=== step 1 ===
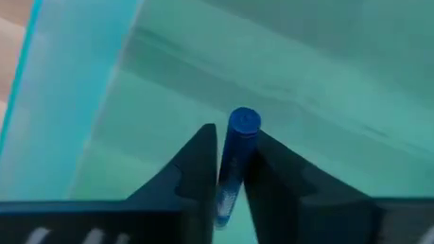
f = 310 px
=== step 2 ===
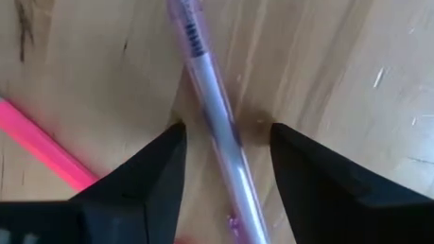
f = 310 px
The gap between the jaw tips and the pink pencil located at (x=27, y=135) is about 7.0 centimeters.
